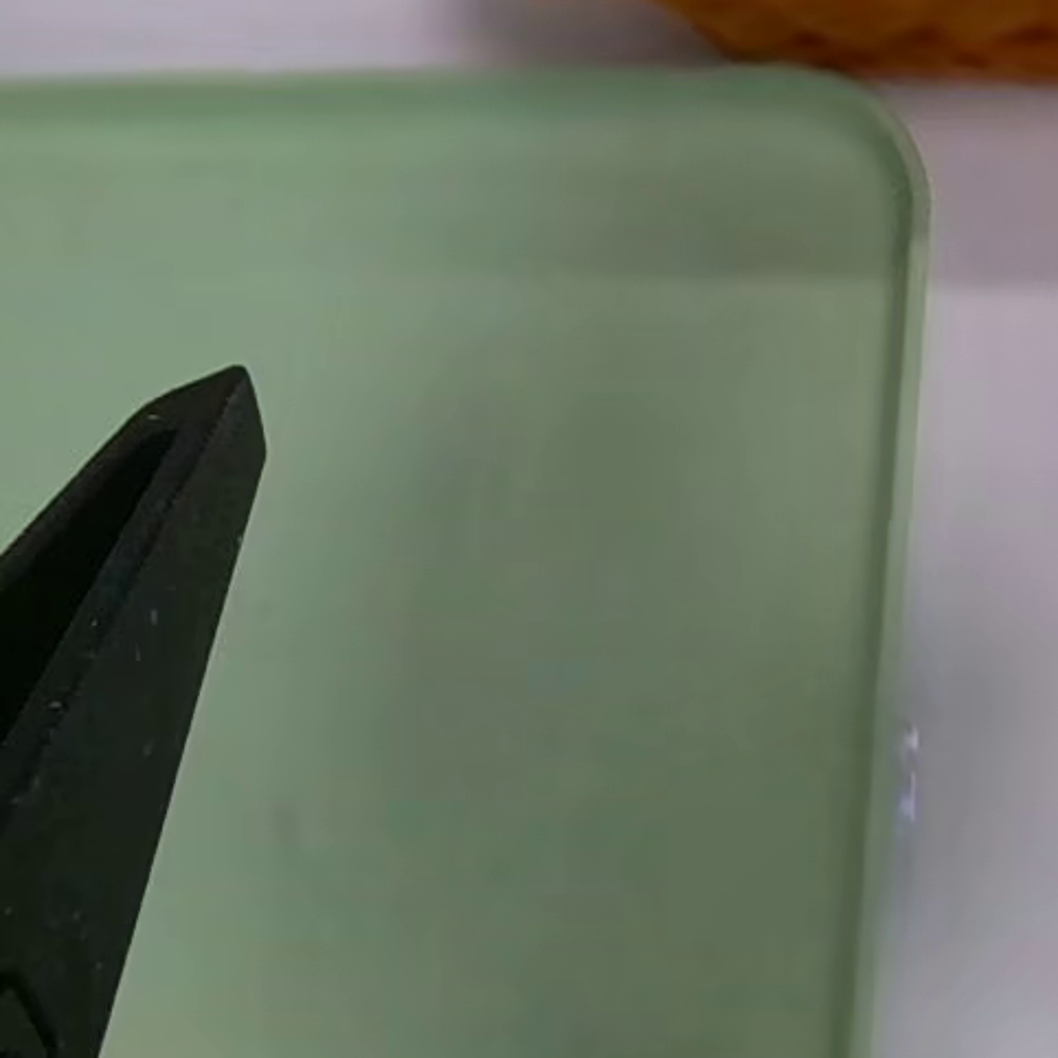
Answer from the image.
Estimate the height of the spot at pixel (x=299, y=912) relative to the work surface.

About 0.0 cm

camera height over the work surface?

About 25.3 cm

